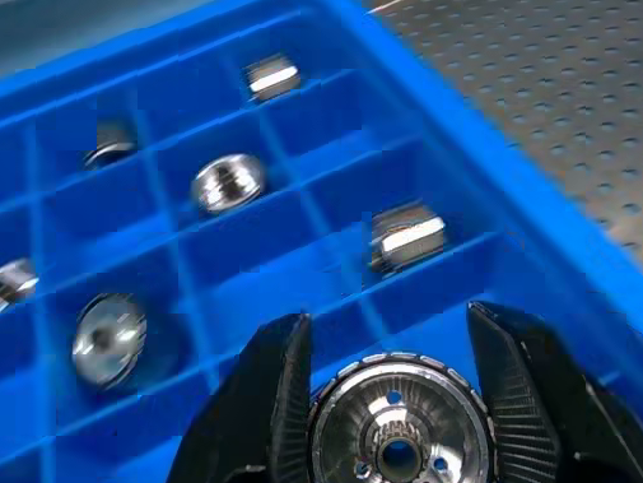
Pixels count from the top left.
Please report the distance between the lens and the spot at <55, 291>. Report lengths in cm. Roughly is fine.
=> Approximately 20 cm
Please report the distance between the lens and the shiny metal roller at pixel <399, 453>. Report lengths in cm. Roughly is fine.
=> Approximately 9 cm
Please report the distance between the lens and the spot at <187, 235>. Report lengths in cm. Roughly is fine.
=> Approximately 20 cm
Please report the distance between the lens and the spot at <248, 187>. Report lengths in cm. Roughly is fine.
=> Approximately 23 cm
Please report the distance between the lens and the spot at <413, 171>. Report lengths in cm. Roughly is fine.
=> Approximately 22 cm
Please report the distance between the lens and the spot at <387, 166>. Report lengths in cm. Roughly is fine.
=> Approximately 21 cm
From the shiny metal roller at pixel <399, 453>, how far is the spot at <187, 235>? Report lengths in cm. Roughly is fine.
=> Approximately 13 cm
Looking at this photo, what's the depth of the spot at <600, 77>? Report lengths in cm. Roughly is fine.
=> Approximately 29 cm
